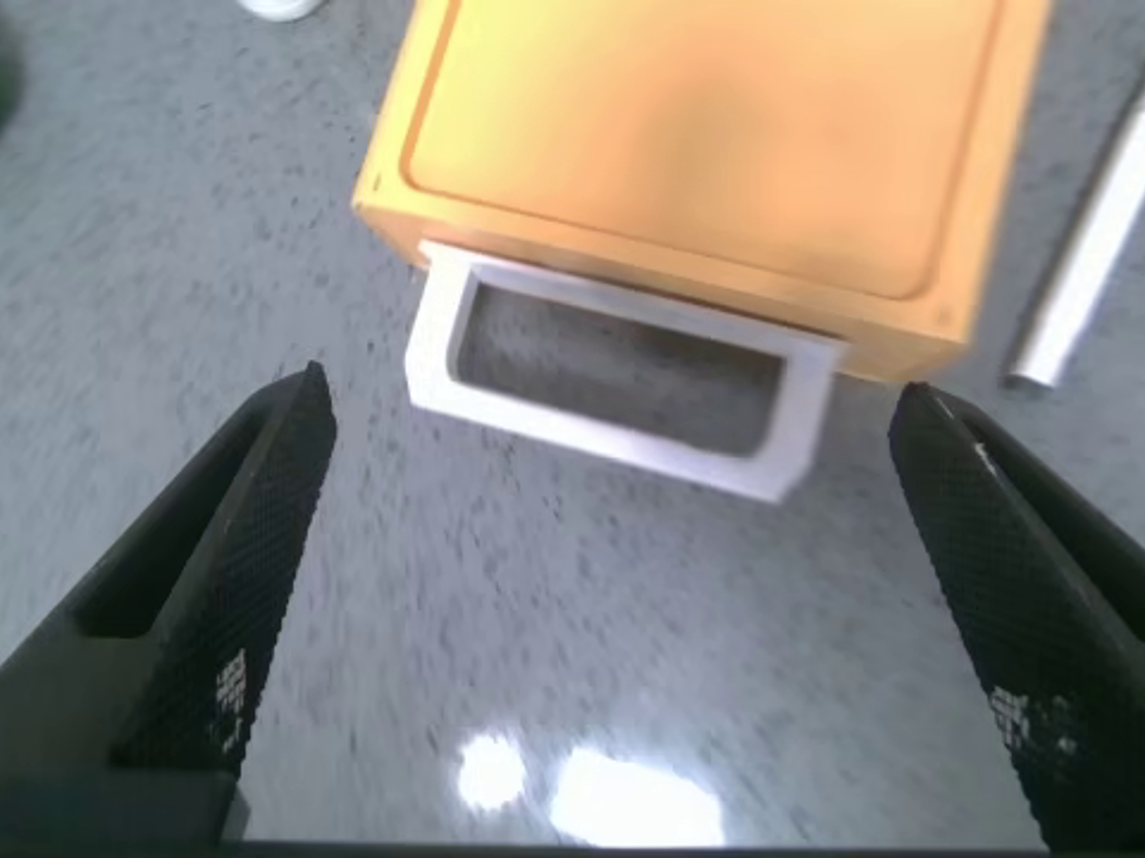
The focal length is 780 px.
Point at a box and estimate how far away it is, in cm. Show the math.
Location: (714, 132)
Edges: (400, 53), (1001, 200)
Apparent size = √((1001 − 400)² + (200 − 53)²) = 619 px
Real size ≈ 19.3 cm
Distance = focal length × real size / apparent size = 780 × 19.3 / 619 = 24.3 cm
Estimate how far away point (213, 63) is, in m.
0.352
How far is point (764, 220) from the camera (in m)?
0.235
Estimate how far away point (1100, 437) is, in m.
0.285
